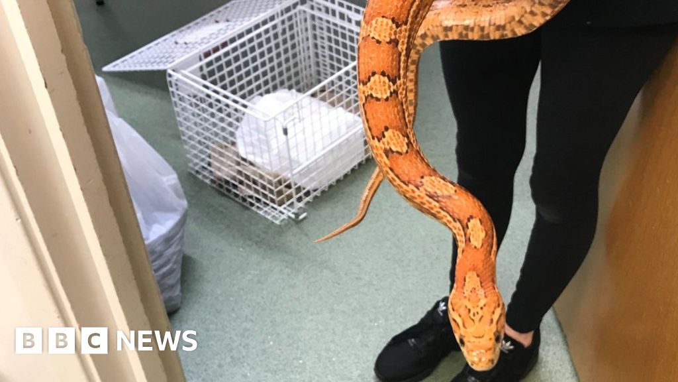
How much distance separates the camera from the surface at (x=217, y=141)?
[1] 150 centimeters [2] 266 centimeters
[2] 266 centimeters
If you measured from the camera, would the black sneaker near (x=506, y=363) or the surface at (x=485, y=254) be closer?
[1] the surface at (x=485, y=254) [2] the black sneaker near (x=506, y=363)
[1] the surface at (x=485, y=254)
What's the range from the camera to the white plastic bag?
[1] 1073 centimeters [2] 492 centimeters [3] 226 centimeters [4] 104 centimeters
[3] 226 centimeters
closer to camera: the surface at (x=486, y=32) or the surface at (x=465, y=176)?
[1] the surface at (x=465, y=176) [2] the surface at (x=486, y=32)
[2] the surface at (x=486, y=32)
